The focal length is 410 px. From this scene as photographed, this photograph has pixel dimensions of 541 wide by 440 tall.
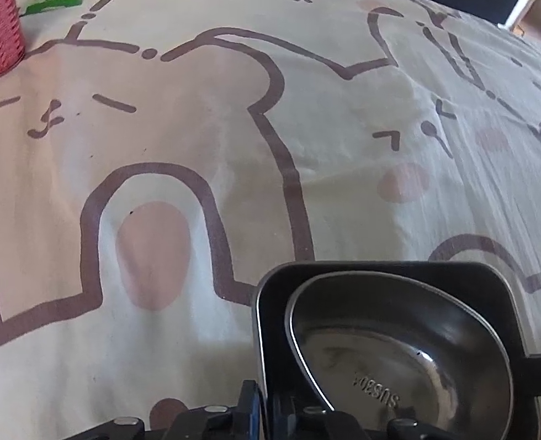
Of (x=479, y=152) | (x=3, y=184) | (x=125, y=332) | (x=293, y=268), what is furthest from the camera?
(x=479, y=152)

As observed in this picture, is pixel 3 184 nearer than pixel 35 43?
Yes

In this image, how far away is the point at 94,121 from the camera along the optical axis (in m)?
0.256

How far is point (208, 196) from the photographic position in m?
0.238

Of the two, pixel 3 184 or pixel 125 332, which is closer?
pixel 125 332

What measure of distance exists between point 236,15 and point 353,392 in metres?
0.337

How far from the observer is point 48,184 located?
22.3 cm

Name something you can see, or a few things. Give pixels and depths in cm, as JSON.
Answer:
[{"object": "black square dish", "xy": [482, 286], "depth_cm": 18.3}]

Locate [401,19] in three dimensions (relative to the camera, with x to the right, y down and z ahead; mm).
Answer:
(149, -241, 427)

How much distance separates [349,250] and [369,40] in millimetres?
252

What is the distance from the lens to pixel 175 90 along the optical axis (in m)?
0.284

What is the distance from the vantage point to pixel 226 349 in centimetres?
19.2

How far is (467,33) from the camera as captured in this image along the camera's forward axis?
1.507 feet

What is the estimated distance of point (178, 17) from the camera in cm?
34.2

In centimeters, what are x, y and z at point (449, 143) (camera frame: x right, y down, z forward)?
(14.6, -6.7, 31.5)

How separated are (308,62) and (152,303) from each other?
0.239 metres

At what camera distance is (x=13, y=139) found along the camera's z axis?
0.238 metres

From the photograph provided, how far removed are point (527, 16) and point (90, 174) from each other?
3.123m
